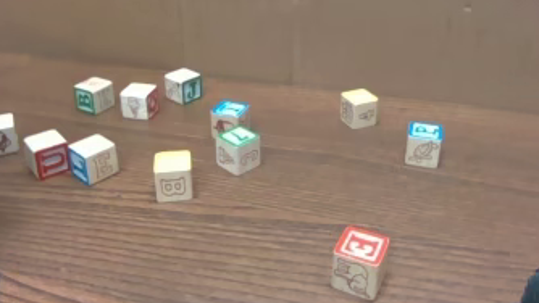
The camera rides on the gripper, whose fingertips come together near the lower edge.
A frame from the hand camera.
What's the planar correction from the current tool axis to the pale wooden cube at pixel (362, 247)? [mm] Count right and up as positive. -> +56, -154
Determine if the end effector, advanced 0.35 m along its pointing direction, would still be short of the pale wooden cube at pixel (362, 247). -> no
